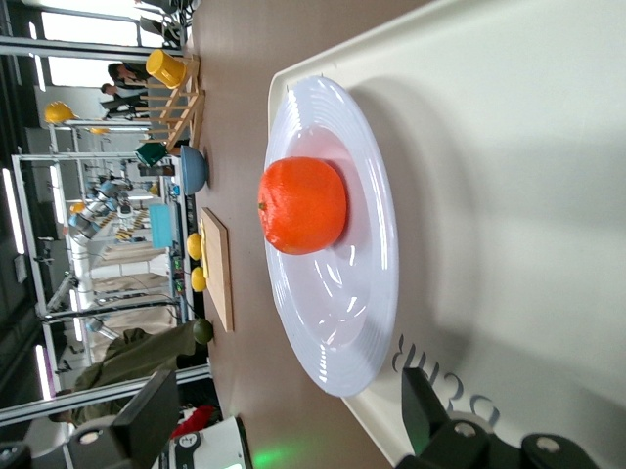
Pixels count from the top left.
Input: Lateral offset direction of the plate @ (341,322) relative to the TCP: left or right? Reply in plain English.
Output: The plate @ (341,322)? right.
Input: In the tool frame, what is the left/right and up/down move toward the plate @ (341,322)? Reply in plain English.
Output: Move the gripper 0.033 m right and 0.025 m down.
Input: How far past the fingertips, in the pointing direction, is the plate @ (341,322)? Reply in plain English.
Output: Around 0.133 m to go.
